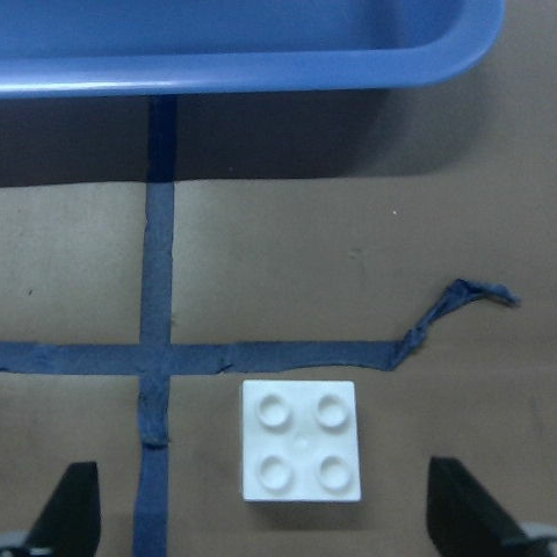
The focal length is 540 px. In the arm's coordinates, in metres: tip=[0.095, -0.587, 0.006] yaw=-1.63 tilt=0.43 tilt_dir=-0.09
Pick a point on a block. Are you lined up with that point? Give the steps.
Block: at (299, 424)
Spot straight below the gripper: (261, 476)
Gap right in the picture ≈ 0.010 m
Gap up in the picture ≈ 0.015 m
Picture right, in the arm's axes = (cos(yaw), sin(yaw)) = (cos(-1.63), sin(-1.63)) = (-0.059, -0.998)
Picture up, in the arm's axes = (-sin(yaw), cos(yaw)) = (0.998, -0.059)
Move = gap right * picture right + gap up * picture up = 0.010 * (-0.059, -0.998) + 0.015 * (0.998, -0.059) = (0.014, -0.011) m
New position = tip + move = (0.095, -0.587) + (0.014, -0.011) = (0.109, -0.598) m
Distance to move = sqrt(0.014^2 + (-0.011)^2) = 0.018 m
Lined up (within 0.02 m)? 0.018 < 0.02, so yes
